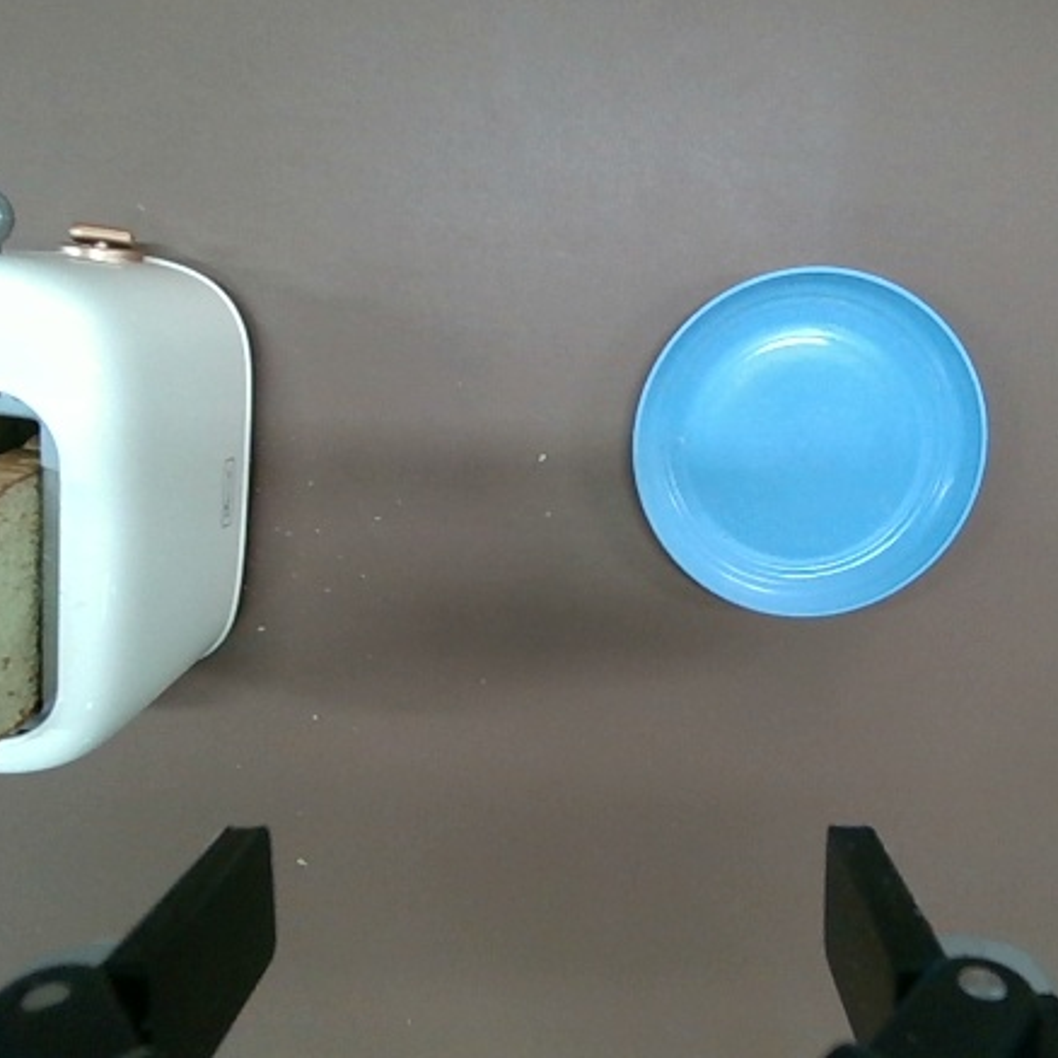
| the blue plate seen at [807, 443] measured width | 199 millimetres. |
| the blue plate seen at [807, 443] to the white toaster seen at [146, 503] straight line | 345 millimetres. |
| the white toaster seen at [146, 503] z-depth | 406 millimetres. |
